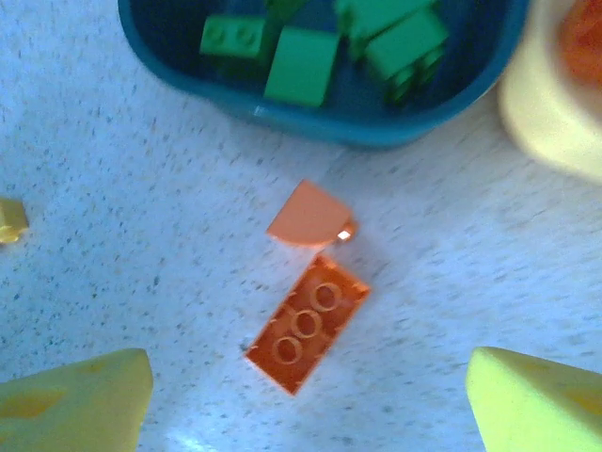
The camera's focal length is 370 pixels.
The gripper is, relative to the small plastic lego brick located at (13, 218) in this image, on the right.
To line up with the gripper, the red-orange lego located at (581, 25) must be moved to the left in this image.
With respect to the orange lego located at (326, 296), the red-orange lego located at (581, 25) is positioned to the right in the frame.
